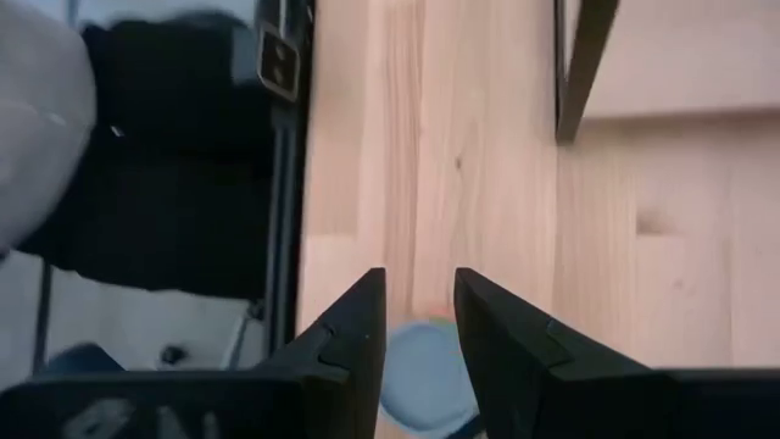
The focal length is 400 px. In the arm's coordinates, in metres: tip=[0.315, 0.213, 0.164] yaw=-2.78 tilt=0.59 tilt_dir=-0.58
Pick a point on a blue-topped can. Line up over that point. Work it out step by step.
Blue-topped can: at (418, 365)
Going straight down, the gripper lands at: (498, 275)
Gap right in the image ≈ -0.036 m
Gap up in the image ≈ -0.048 m
Image right, in the arm's axes = (cos(yaw), sin(yaw)) = (cos(-2.78), sin(-2.78)) = (-0.935, -0.354)
Image up, in the arm's axes = (-sin(yaw), cos(yaw)) = (0.354, -0.935)
Move = gap right × image right + gap up × image up = -0.036 × (-0.935, -0.354) + (-0.048) × (0.354, -0.935) = (0.017, 0.058) m
New position = tip + move = (0.315, 0.213) + (0.017, 0.058) = (0.332, 0.271) m
Distance to move = √(0.017² + 0.058²) = 0.060 m
Lined up already (within 0.02 m)? 0.060 ≥ 0.02, so no
